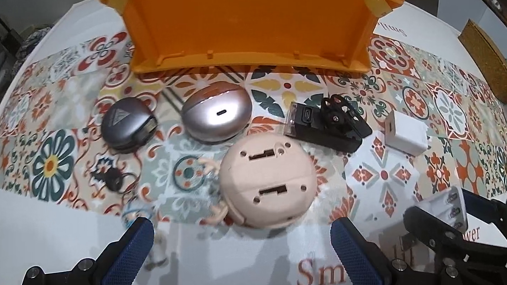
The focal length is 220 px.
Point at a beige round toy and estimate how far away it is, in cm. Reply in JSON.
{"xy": [267, 174], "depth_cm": 14.4}
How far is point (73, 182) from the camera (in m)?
0.18
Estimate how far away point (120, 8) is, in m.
0.14
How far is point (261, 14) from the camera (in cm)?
16.9
